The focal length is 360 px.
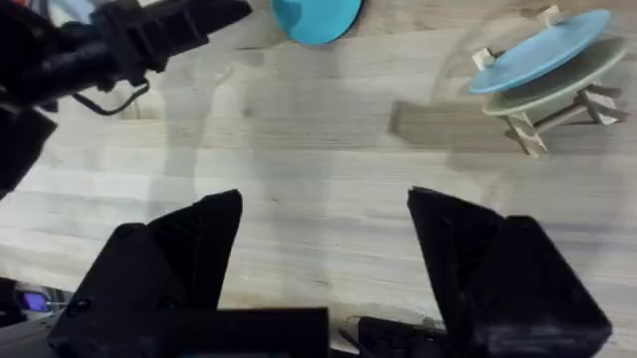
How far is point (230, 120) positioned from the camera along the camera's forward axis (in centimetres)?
51.9

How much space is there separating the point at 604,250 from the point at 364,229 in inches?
10.49

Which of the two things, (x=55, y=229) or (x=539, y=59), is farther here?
(x=55, y=229)

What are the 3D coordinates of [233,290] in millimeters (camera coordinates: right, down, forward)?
(-148, 194, 603)

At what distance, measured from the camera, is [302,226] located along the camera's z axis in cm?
52.3

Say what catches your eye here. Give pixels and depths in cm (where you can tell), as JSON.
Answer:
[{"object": "light blue plate", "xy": [537, 52]}, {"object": "cream plate", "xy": [557, 84], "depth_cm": 27.6}]

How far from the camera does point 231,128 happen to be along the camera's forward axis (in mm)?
522

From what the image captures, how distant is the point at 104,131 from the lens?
0.613 m

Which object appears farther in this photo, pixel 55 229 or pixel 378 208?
pixel 55 229

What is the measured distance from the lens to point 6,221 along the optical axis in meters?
0.786

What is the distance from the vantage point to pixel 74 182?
0.674 m

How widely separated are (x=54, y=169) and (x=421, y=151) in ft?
2.209

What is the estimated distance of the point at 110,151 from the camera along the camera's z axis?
61.9cm

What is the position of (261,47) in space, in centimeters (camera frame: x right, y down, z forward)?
(-8.0, -16.5, 47.3)

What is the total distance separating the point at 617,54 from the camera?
0.260 m

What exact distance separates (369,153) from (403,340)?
25.7 cm

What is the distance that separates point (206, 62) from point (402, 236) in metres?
0.357

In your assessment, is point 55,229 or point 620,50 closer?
point 620,50
